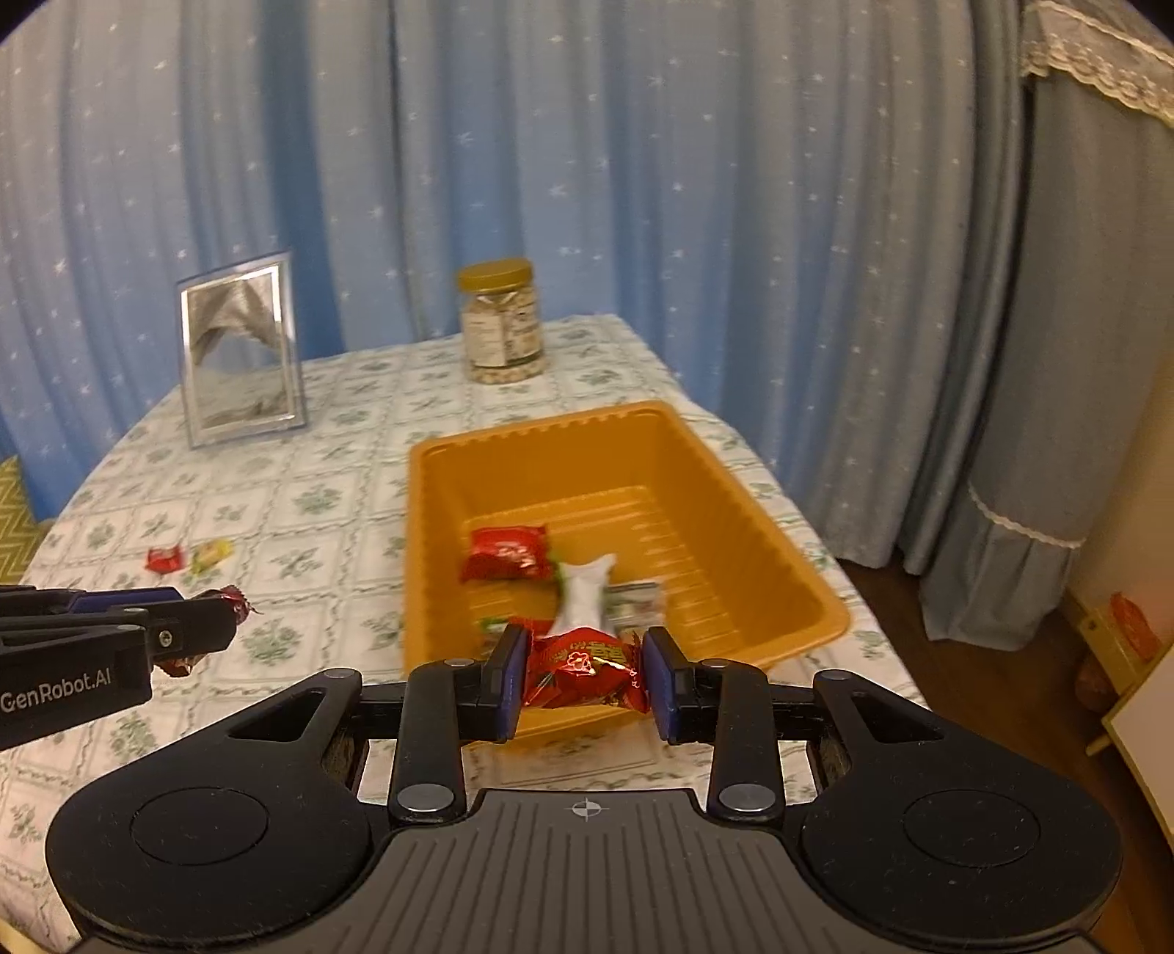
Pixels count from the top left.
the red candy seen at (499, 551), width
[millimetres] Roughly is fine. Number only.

35

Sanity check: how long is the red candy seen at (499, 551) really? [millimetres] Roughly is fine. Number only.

53

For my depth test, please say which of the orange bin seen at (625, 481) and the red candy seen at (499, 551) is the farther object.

orange bin

